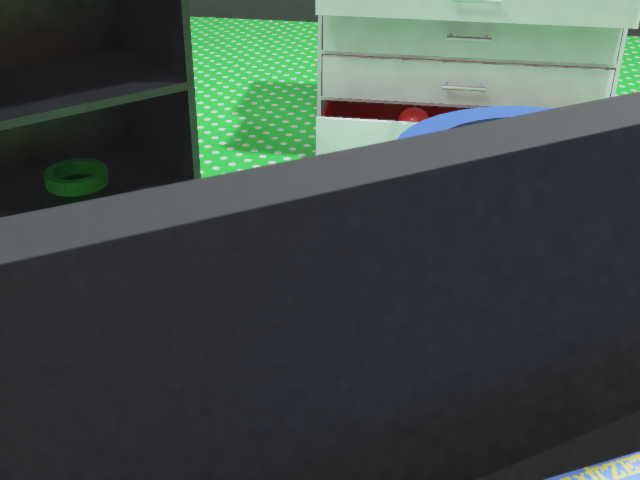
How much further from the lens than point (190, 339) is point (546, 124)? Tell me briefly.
Estimated 23 mm.

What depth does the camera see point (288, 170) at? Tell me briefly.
That's 118 mm.

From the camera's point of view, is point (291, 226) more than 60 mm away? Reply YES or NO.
YES

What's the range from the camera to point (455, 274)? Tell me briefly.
132 mm, roughly.

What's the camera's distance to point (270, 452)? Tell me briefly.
Point (270, 452) sits about 130 mm away.

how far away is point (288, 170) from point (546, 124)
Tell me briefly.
The distance is about 47 mm.

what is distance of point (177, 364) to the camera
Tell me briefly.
Somewhere near 113 mm.

